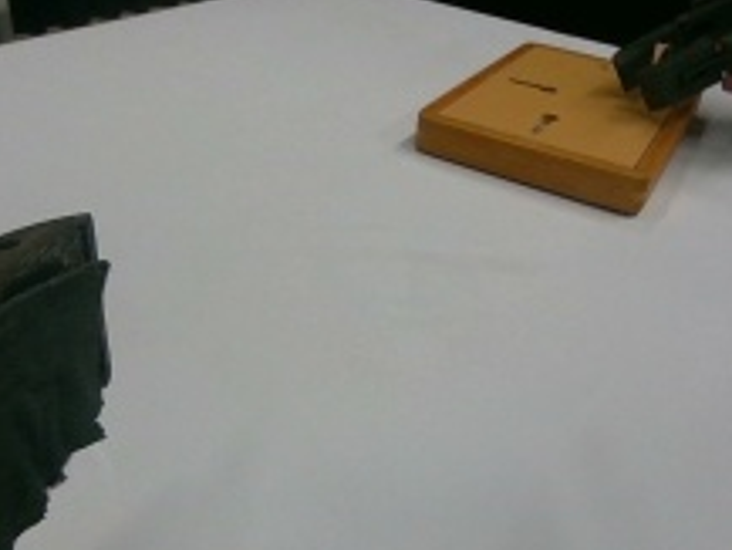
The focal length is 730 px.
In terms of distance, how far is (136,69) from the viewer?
1.502 ft

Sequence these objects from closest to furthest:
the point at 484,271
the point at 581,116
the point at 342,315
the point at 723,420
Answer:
the point at 723,420 < the point at 342,315 < the point at 484,271 < the point at 581,116

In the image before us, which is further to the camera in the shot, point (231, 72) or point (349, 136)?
point (231, 72)

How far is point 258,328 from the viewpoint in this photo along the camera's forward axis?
25.6cm

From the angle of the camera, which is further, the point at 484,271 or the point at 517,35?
the point at 517,35

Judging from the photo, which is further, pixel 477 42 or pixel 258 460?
pixel 477 42

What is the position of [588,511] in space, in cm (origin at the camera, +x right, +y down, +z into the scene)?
(6.1, 6.4, 20.2)

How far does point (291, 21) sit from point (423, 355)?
0.395m

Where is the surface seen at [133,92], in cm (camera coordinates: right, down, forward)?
(-13.6, -10.7, 42.5)

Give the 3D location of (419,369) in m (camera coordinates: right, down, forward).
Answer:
(0.018, 0.031, 0.245)

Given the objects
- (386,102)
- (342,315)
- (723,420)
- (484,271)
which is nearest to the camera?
(723,420)

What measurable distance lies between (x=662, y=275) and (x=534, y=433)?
4.52 inches

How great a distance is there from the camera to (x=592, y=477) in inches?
8.33

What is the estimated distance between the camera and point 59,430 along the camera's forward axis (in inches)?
3.13

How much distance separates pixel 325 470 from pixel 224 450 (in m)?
0.029

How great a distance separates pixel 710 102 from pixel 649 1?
10.12 inches

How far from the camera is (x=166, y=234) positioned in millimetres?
301

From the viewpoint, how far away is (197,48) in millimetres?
498

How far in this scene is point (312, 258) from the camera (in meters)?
0.294

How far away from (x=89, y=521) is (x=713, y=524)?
164mm

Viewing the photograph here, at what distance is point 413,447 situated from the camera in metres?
0.217

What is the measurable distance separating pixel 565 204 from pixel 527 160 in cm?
2.8

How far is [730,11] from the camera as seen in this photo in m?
0.384
